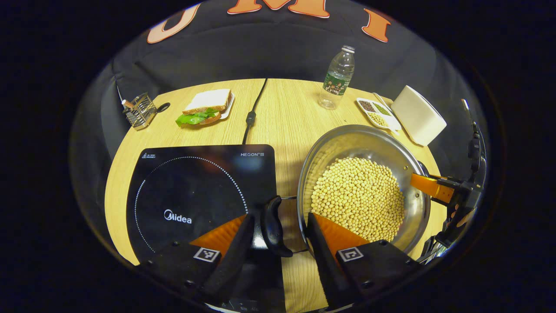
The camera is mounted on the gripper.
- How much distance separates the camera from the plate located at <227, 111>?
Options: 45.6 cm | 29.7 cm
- 29.7 cm
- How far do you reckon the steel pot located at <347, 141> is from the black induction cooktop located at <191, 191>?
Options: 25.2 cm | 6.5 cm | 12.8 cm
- 25.2 cm
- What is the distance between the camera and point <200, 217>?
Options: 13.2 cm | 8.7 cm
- 13.2 cm
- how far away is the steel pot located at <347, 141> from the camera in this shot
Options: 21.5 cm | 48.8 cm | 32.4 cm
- 21.5 cm
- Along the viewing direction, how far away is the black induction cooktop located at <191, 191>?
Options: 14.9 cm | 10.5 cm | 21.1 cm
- 14.9 cm
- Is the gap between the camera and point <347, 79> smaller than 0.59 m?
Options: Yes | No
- Yes
